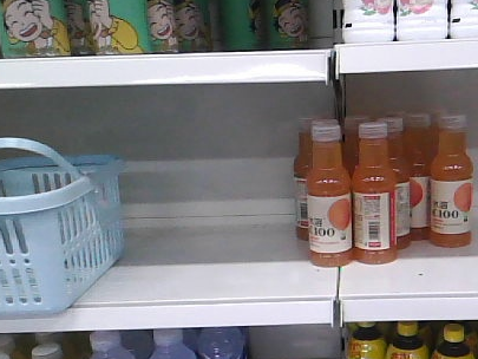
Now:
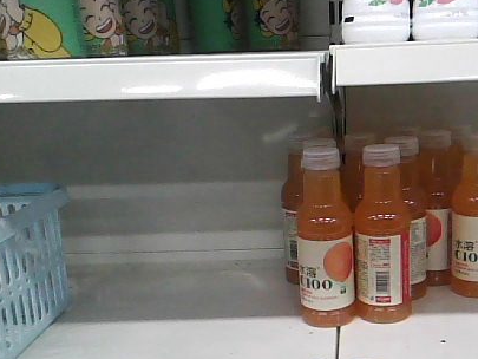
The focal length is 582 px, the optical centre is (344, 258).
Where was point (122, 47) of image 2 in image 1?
[175, 46]
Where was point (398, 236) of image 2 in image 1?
[386, 194]
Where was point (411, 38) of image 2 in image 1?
[395, 39]
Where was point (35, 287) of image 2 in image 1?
[103, 234]
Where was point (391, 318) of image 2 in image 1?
[380, 260]
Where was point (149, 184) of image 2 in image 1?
[183, 160]
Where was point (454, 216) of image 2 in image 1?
[432, 182]
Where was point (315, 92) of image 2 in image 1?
[323, 78]
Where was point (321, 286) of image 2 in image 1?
[326, 233]
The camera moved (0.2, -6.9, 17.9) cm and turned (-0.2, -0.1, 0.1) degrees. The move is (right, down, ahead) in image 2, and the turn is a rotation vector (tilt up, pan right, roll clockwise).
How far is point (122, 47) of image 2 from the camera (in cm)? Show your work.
Match in image 1: (175, 46)
Lens distortion: small
Corrected for the turn = (175, 46) rotated by (0.2, 0.1, -0.1) degrees = (176, 44)
Shift in x = 176 - 122 = 54 px
Pixels from centre = 176 - 344 = -168 px
Depth = (focal length * move right - pixels from centre * move ahead) / shift = (582 * 0.2 - (-168) * 17.9) / 54 = (116.4 - (-3007.2)) / 54 = 3123.6 / 54 = 57.8 cm
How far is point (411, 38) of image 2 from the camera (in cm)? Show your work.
Match in image 1: (395, 39)
Lens distortion: small
Corrected for the turn = (395, 39) rotated by (0.2, 0.1, -0.1) degrees = (396, 37)
Shift in x = 396 - 411 = -15 px
Pixels from centre = 396 - 344 = 52 px
Depth = (focal length * move right - pixels from centre * move ahead) / shift = (582 * 0.2 - 52 * 17.9) / (-15) = (116.4 - 930.8) / (-15) = -814.4 / (-15) = 54.3 cm
